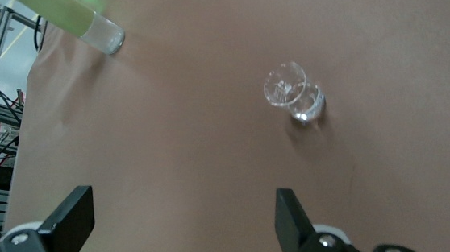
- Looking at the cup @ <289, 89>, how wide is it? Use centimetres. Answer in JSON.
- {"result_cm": 4.8}
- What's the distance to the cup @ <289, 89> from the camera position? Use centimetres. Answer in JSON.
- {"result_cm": 38.3}
